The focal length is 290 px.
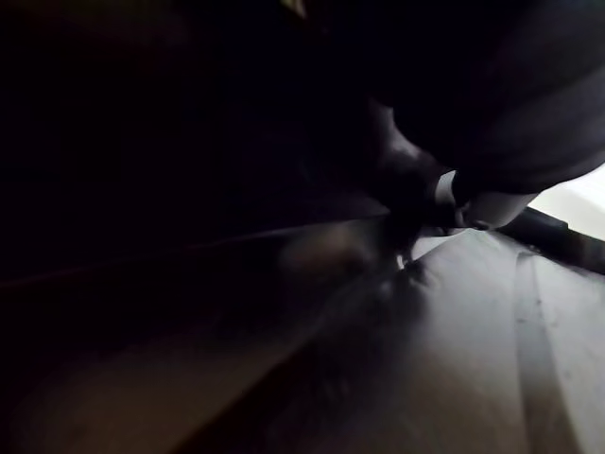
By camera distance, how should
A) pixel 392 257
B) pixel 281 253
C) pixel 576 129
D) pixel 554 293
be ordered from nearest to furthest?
pixel 576 129
pixel 281 253
pixel 392 257
pixel 554 293

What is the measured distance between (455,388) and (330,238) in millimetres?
55

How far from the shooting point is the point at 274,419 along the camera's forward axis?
0.183 feet

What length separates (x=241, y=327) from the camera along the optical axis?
66mm

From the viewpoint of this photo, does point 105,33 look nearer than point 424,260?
Yes

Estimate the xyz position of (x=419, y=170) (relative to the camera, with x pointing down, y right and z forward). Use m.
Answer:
(-0.029, 0.043, 0.116)

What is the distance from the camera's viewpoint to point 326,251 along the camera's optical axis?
9.7 centimetres

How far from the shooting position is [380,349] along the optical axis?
7.7 centimetres

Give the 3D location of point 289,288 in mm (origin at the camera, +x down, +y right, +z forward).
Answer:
(12, -5, 80)

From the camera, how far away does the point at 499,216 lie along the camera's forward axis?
0.338 ft

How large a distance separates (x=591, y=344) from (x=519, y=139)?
130 millimetres

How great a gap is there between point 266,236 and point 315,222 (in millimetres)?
21

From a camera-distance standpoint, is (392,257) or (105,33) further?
(392,257)

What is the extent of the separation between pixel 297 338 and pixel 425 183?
83 mm

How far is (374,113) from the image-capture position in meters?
0.100

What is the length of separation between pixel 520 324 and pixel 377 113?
0.091m

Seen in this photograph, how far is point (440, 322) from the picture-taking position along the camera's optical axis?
0.307ft

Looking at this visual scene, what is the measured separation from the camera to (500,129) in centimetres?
6.6

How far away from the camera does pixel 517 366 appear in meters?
0.091

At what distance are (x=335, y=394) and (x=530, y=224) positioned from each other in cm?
22.2

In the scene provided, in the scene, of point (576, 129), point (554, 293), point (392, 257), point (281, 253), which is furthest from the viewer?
point (554, 293)

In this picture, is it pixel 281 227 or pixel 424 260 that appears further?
pixel 424 260

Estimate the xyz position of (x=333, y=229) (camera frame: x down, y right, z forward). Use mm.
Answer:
(-5, 9, 105)
